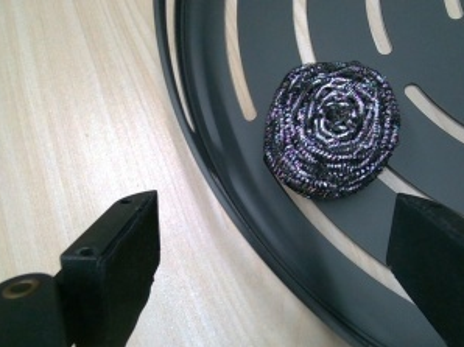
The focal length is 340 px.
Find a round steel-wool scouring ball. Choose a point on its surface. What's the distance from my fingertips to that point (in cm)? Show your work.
Where the fingertips would meet: pixel (267, 206), depth ≈ 11.2 cm
Round steel-wool scouring ball: pixel (333, 112), depth ≈ 13.8 cm
Ahead = object depth − fingertip depth = 13.8 − 11.2 = 2.6 cm
Right of the fingertips ≈ 2.9 cm
Down from the fingertips ≈ -3.7 cm
Total distance = √(ahead² + right² + down²) = √(2.6² + 2.9² + (-3.7)²) = 5.4 cm
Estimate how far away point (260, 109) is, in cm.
18.7
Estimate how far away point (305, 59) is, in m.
0.188
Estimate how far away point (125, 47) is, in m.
0.207
